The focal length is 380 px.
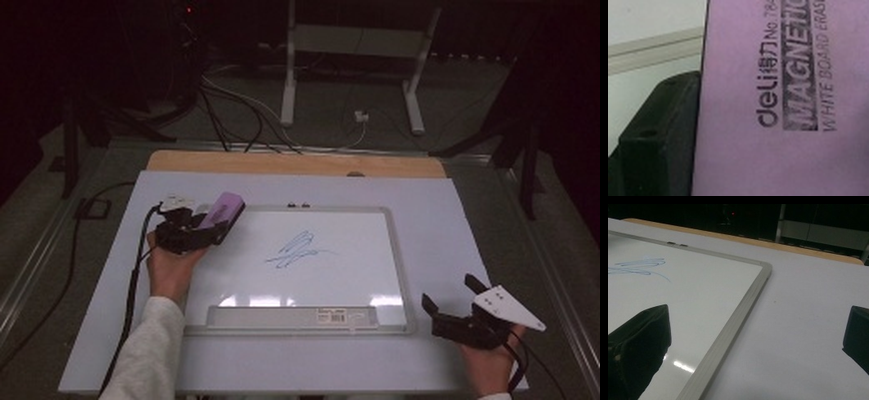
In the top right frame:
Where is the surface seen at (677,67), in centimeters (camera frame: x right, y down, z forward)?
(-3.1, -1.6, 20.0)

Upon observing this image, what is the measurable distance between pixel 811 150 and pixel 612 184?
41 millimetres

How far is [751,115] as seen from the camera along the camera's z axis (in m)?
0.086

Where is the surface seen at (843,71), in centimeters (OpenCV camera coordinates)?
(2.5, -0.6, 9.0)

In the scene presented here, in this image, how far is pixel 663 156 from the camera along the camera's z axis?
0.221 ft

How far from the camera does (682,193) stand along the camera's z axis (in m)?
0.078

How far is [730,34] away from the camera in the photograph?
9.5 cm

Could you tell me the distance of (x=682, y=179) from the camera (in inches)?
3.06

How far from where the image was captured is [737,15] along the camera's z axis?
98 mm

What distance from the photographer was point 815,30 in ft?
0.313

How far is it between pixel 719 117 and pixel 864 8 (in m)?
0.049

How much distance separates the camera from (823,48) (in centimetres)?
9.3

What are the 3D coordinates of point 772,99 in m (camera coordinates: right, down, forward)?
(0.008, 0.000, 0.087)

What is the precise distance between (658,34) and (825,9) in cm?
14.4

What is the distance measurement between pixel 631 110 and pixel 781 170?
11.7 cm

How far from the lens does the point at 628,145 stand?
0.067 metres

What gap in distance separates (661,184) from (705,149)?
1.6cm
